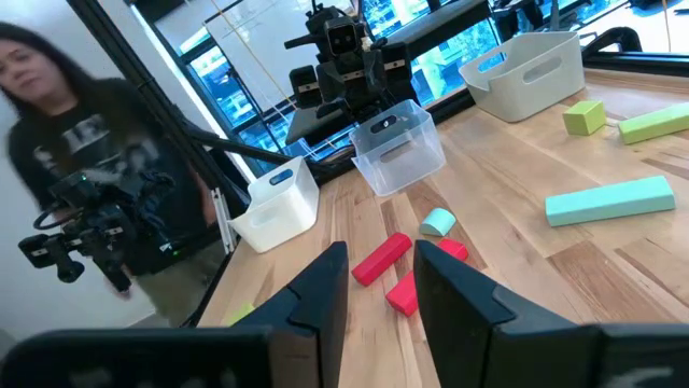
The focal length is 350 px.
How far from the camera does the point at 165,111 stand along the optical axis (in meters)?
0.70

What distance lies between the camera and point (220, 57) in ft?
10.84

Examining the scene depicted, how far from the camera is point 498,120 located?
1.929 ft

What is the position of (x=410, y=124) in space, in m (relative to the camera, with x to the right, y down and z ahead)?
(0.112, -0.133, 0.653)

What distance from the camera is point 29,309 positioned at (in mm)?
2700

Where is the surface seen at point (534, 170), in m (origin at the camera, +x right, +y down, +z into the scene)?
(0.219, -0.029, 0.414)

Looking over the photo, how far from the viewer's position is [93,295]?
8.809 feet

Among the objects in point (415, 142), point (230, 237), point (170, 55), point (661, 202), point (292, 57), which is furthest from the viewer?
point (170, 55)

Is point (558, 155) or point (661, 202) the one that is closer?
point (661, 202)

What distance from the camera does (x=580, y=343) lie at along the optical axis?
3.8cm

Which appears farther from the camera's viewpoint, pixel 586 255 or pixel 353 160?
pixel 353 160

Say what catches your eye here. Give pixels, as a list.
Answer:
- person (65,140)

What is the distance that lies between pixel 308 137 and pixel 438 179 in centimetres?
67.0

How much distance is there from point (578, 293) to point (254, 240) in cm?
48.0

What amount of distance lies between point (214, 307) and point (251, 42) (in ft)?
10.10

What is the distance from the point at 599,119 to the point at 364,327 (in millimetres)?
368

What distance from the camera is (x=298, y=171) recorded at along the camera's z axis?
2.123ft

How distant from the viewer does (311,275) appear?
0.08 meters
